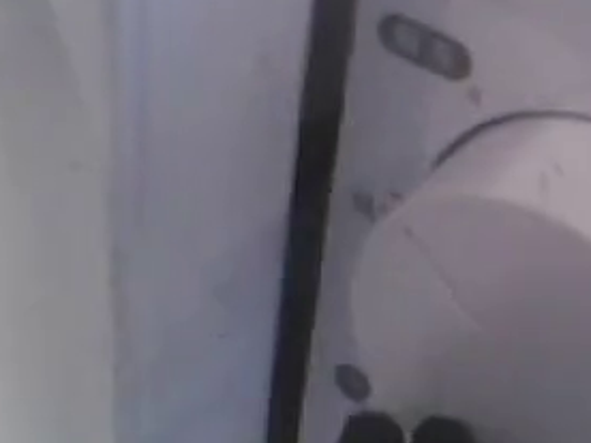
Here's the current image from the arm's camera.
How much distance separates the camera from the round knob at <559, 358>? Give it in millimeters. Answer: around 101 mm
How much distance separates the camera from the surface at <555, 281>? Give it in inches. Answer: around 3.8 in
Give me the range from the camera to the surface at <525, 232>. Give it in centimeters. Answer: around 9.7 cm
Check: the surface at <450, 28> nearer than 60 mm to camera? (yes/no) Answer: no
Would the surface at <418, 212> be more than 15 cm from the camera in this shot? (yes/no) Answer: no
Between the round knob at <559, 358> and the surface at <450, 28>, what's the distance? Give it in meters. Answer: around 0.037 m
